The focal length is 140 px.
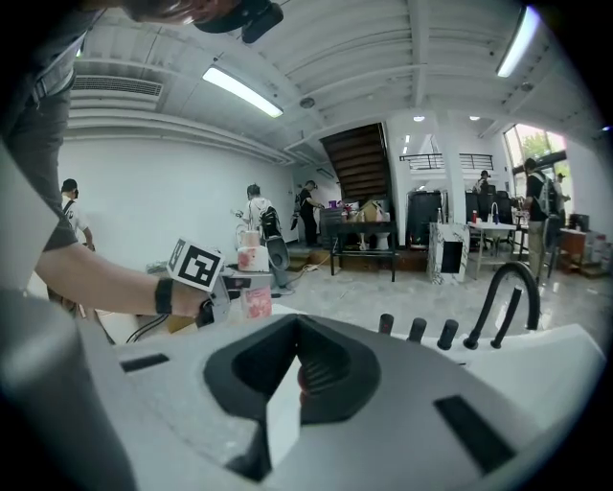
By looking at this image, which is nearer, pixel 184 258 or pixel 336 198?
pixel 184 258

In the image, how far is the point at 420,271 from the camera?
1.99 m

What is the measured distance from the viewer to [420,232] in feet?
6.84

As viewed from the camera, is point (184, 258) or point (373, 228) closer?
point (184, 258)

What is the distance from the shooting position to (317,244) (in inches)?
134.11

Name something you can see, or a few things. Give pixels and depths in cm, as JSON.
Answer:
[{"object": "bottle", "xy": [253, 257], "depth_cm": 28.5}]

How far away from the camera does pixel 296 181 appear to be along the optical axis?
419.6cm

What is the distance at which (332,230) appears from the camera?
2178 mm

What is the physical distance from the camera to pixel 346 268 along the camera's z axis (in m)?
2.59

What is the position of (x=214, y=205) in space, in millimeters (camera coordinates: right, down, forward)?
(-1543, -669, 2241)

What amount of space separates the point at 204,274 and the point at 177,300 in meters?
0.08

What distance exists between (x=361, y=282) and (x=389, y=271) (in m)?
0.62

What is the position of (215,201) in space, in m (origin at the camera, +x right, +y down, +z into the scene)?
(-1.534, -0.739, 2.249)

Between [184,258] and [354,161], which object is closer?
[184,258]

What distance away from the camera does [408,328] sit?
3.314 feet

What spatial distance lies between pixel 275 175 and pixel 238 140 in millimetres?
1431

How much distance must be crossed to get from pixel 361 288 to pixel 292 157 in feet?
10.81

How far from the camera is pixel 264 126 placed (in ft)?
7.49
